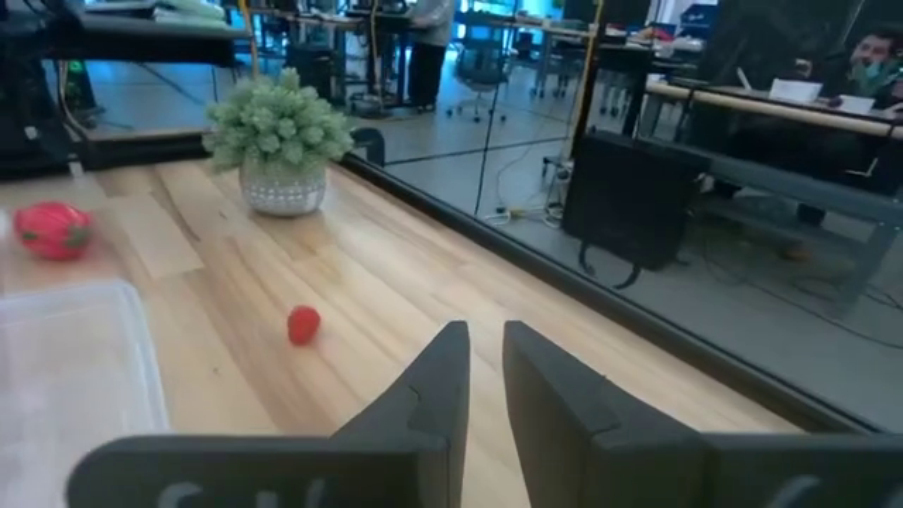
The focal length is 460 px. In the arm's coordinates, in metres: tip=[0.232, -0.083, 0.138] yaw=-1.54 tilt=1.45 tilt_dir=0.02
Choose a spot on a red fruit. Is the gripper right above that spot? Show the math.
Red fruit: at (51, 225)
Spot straight below the gripper: below the picture
Offset right in the picture: about -0.334 m
Offset up in the picture: about 0.257 m
Picture right, in the arm's axes = (cos(yaw), sin(yaw)) = (cos(-1.54), sin(-1.54)) = (0.031, -1.000)
Picture up, in the arm's axes = (-sin(yaw), cos(yaw)) = (1.000, 0.031)
Move = offset right * picture right + offset up * picture up = -0.334 * (0.031, -1.000) + 0.257 * (1.000, 0.031) = (0.247, 0.342) m
Goal = tip + move = (0.232, -0.083) + (0.247, 0.342) = (0.479, 0.259) m
Length of the move = sqrt(0.247^2 + 0.342^2) = 0.422 m
Lined up (within 0.02 m)? 0.422 >= 0.02, so no
